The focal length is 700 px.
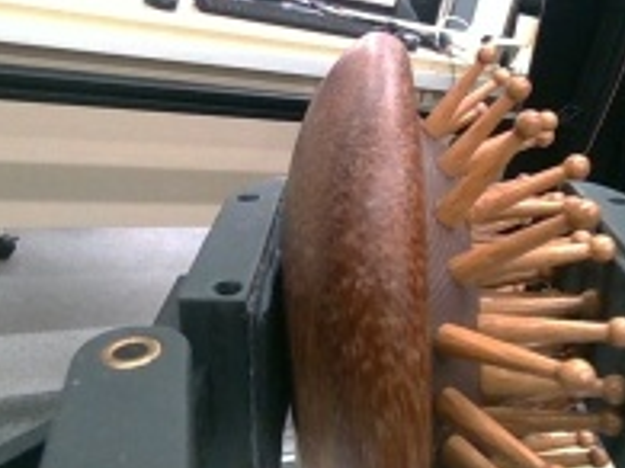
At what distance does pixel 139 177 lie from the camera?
1.384m

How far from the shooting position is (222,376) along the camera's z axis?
7.9cm

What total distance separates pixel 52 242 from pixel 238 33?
937 millimetres

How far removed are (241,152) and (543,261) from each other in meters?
1.372

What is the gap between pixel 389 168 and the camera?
7.8 centimetres

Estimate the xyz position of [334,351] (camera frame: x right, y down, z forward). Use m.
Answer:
(0.002, 0.012, 0.073)

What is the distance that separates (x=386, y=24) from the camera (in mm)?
1663

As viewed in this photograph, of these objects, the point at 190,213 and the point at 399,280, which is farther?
the point at 190,213

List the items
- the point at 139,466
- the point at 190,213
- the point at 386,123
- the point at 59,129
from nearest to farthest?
the point at 139,466 < the point at 386,123 < the point at 59,129 < the point at 190,213

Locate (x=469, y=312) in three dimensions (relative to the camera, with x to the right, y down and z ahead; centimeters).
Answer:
(2.0, 1.0, 8.8)

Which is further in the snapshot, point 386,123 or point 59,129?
point 59,129

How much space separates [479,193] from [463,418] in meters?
0.030

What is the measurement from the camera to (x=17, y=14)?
1124 mm

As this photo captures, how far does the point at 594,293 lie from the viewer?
0.089 metres

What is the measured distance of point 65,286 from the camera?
5.811 ft

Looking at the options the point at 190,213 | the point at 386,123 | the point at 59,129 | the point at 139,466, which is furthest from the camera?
the point at 190,213

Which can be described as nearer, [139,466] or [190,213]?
[139,466]

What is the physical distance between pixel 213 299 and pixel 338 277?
0.014m

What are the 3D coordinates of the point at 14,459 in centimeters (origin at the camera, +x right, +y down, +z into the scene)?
(-2.8, 2.1, 6.8)

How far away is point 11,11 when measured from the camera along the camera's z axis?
3.723 ft

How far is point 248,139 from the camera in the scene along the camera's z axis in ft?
4.680

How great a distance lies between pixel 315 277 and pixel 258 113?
38.93 inches

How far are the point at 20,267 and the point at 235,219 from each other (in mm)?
1861
